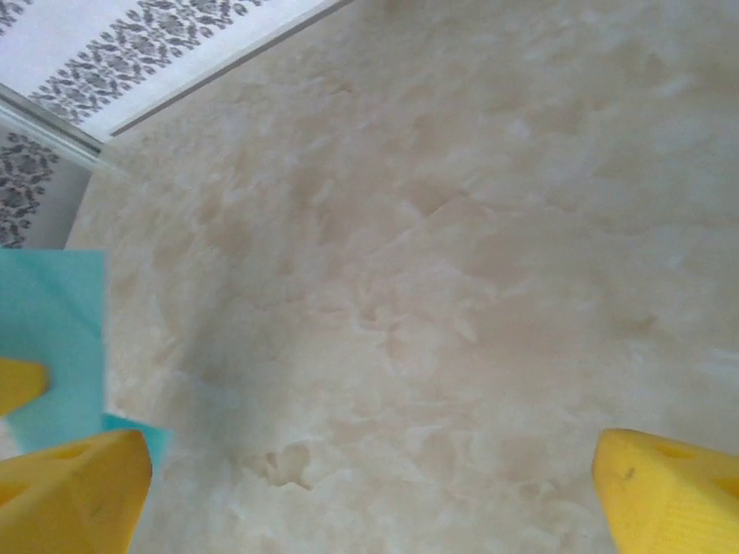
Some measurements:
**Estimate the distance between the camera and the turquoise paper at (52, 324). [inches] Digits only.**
9.6

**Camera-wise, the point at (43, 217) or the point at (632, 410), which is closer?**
point at (632, 410)

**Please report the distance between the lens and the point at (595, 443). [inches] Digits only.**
7.9

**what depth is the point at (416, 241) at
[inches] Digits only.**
11.7

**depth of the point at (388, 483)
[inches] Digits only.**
9.8

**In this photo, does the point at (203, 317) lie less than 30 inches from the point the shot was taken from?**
yes

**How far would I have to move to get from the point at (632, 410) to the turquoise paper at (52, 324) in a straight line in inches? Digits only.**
11.5

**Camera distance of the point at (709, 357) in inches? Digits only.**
7.4

